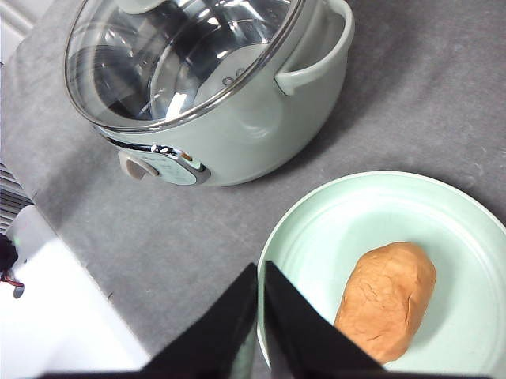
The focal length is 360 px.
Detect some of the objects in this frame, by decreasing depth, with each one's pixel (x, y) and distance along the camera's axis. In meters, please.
glass pot lid: [133, 65]; 0.396 m
light green plate: [319, 242]; 0.318 m
brown bread roll: [388, 291]; 0.238 m

